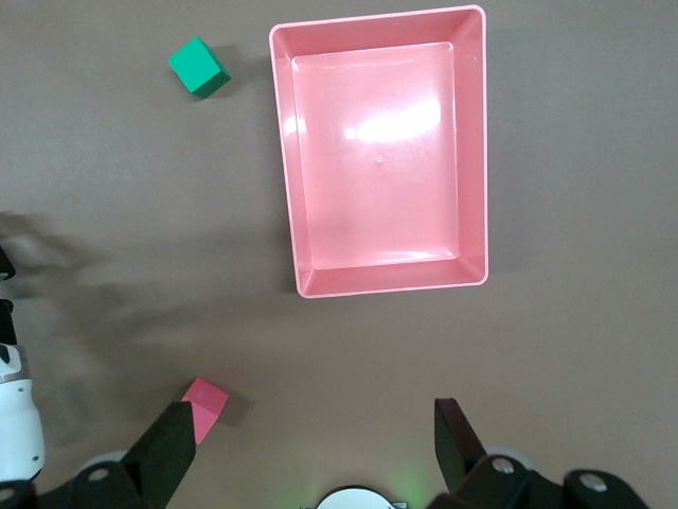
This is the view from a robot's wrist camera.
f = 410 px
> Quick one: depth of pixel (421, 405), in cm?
66.0cm.
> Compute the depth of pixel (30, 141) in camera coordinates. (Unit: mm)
579mm.
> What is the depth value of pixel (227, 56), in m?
0.547m.
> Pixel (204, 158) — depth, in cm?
57.9cm.
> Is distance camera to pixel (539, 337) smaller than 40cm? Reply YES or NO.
NO.
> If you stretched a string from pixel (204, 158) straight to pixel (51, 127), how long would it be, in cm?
22.1cm.
